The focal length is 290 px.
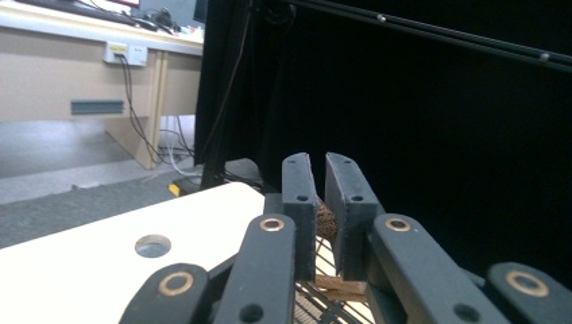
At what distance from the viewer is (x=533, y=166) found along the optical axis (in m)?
0.868

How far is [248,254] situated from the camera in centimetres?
6.1

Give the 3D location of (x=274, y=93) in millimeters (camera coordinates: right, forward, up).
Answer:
(-62, 1488, 346)

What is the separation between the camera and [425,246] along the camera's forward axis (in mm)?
64

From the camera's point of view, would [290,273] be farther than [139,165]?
No

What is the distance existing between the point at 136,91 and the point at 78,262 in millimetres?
1238

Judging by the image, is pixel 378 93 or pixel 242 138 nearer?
pixel 378 93

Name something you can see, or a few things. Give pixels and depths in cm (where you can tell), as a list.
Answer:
- chopstick (327,220): 9.0 cm
- wire basket (331,305)

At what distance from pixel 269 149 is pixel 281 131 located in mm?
131

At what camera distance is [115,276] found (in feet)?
1.160

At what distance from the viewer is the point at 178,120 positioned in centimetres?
175.6

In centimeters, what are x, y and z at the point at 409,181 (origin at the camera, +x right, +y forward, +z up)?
(46.8, 111.3, -7.5)

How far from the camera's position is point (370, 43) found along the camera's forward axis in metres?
1.123

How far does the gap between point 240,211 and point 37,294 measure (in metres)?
0.301

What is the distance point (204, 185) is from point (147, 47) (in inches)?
28.46

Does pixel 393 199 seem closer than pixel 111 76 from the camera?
Yes

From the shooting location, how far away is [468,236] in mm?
1013

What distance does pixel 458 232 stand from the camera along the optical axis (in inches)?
40.59
